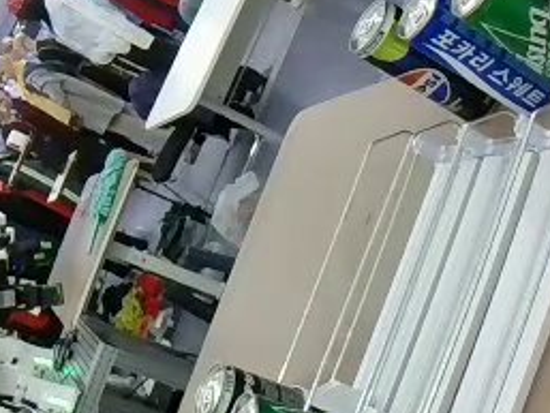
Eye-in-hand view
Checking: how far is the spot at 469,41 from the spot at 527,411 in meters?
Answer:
0.282 metres
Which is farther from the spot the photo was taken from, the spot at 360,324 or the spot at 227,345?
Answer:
the spot at 227,345
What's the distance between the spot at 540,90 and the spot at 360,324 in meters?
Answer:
0.283 metres
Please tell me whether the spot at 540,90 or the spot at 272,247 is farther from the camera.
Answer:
the spot at 272,247
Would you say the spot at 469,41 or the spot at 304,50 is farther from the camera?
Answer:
the spot at 304,50
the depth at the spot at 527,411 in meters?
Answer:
0.488 metres
